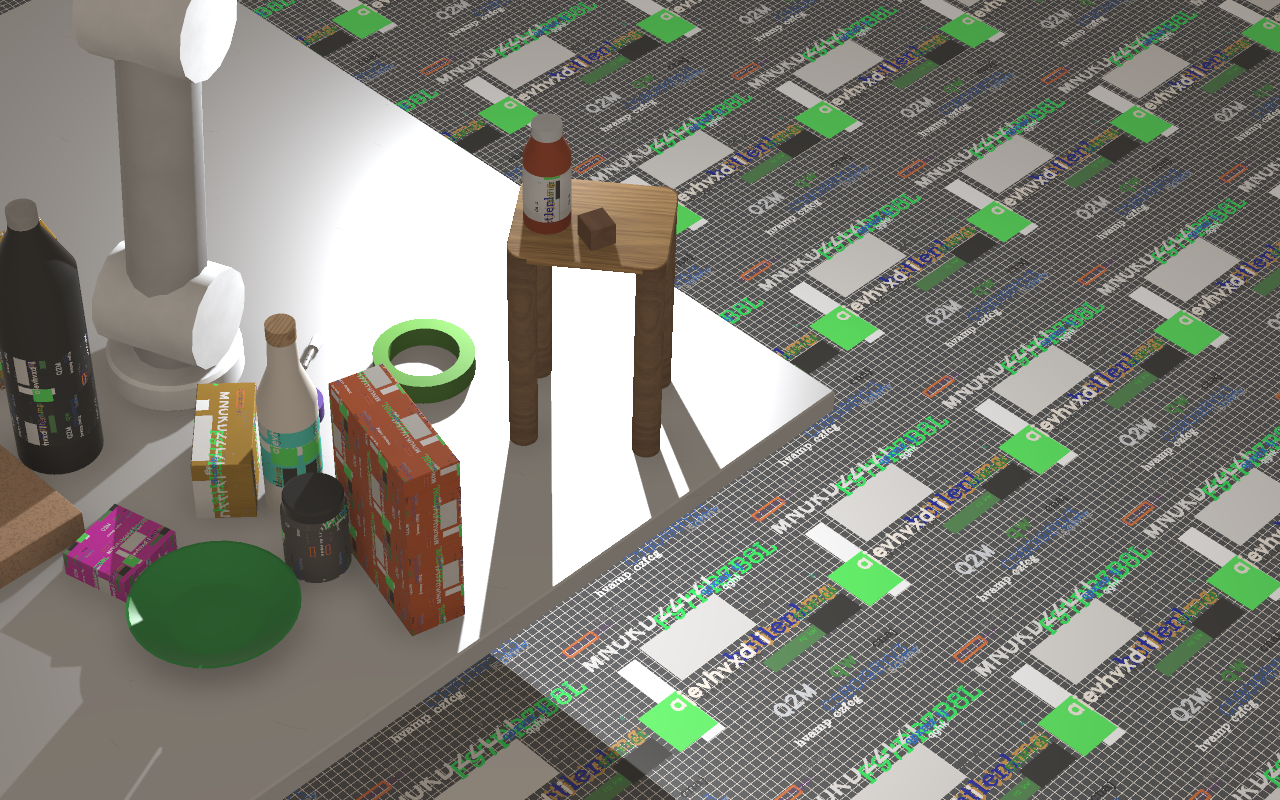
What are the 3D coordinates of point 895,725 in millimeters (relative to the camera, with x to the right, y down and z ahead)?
(320, 408, 3468)

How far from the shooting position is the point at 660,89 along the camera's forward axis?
174.95 inches

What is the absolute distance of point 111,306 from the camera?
111.56 inches

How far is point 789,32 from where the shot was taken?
4.567 m

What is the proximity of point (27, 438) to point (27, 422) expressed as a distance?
0.024m

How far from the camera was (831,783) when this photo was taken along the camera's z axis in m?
3.397

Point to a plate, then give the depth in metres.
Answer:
[213,604], 2.678 metres

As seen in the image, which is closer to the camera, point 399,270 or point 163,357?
point 163,357

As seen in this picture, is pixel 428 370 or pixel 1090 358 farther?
pixel 1090 358

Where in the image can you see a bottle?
[286,412]

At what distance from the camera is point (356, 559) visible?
273.2cm

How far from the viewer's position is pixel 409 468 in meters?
2.530

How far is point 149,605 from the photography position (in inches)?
104.84

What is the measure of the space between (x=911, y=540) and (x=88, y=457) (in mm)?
1292

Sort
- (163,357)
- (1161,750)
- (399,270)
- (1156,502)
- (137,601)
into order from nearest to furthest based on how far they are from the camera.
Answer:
(137,601) → (163,357) → (399,270) → (1161,750) → (1156,502)

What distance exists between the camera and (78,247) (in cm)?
307.6

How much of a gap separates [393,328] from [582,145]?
1.429 meters

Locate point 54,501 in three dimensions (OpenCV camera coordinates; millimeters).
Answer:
(-579, 100, 2734)

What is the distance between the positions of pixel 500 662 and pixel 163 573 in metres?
0.907
